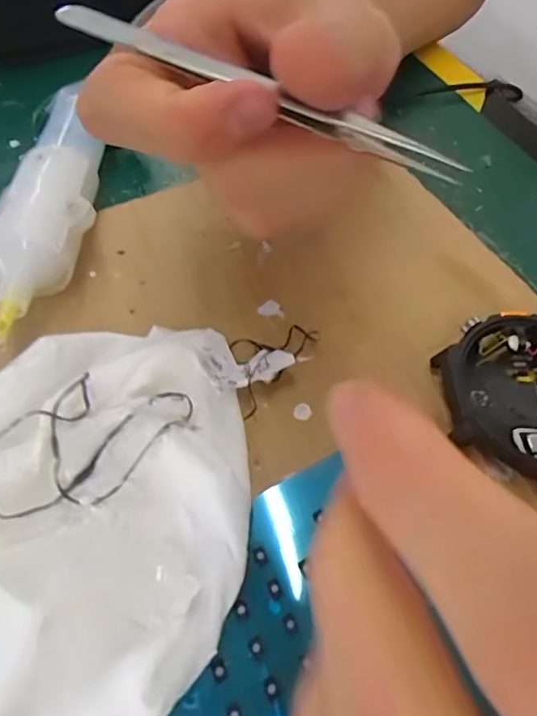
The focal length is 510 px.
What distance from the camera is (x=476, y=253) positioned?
185 mm

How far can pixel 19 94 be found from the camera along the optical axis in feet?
0.897

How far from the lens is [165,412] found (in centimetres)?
14.5

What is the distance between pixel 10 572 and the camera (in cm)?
13.0

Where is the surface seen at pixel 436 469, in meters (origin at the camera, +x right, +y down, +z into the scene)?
(0.023, 0.014, 0.072)

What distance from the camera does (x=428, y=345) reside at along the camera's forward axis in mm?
170

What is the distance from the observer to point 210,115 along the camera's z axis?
105 mm

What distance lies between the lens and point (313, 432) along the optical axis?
0.155 meters

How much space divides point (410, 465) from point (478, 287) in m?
0.126

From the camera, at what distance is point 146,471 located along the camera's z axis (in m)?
0.140

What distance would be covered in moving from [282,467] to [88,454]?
51 millimetres

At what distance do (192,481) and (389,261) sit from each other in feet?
0.337

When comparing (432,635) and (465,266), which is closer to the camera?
(432,635)

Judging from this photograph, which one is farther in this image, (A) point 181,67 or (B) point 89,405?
(B) point 89,405

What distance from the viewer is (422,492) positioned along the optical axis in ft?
0.233

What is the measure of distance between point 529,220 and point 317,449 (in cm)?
14.0

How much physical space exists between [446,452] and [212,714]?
0.087m

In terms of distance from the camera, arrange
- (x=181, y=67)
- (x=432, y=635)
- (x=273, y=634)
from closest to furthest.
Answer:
(x=432, y=635) < (x=181, y=67) < (x=273, y=634)

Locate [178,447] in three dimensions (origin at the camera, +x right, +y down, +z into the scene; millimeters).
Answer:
(-22, 20, 138)

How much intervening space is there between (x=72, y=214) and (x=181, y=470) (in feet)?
0.314

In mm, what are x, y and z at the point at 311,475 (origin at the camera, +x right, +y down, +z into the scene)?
(12, 29, 149)

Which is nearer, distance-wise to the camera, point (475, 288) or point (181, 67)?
point (181, 67)

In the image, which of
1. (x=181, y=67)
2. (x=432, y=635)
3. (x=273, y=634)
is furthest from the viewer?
(x=273, y=634)
